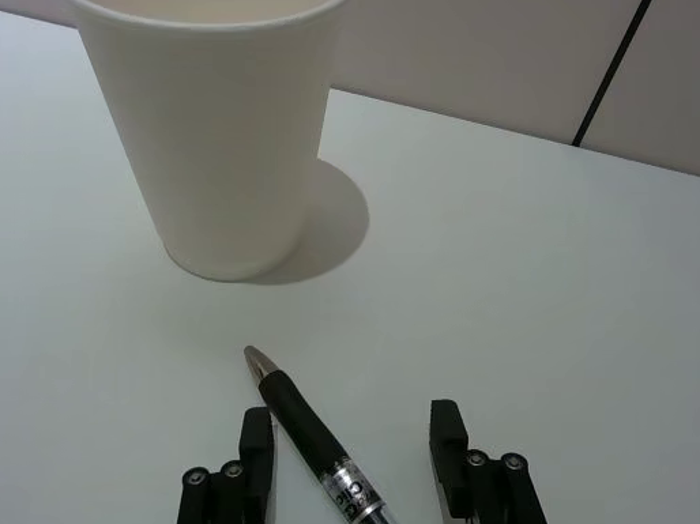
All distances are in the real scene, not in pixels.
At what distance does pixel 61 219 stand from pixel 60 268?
0.030 m

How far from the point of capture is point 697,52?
10.73 inches

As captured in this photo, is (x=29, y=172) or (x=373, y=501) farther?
(x=29, y=172)

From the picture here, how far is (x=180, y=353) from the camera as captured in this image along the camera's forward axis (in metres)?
0.214

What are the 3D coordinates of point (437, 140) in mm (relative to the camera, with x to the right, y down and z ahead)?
(51, -70, 312)

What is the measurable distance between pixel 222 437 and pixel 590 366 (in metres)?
0.151

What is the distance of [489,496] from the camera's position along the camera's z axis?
14.5 cm

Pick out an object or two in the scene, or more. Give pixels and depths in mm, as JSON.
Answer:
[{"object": "slim black pen", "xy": [309, 448], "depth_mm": 175}]

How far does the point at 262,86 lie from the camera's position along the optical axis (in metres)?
0.164

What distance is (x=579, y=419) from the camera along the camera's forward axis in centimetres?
20.9

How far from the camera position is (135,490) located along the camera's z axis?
18.1 centimetres

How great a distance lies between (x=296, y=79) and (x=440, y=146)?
6.12 inches

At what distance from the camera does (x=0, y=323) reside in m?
0.216

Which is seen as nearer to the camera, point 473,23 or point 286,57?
point 286,57

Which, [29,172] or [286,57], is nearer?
[286,57]

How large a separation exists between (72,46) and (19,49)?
31mm

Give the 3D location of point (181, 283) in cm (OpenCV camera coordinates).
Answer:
(-7.4, 1.0, 23.3)

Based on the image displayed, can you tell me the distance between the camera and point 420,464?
194 millimetres
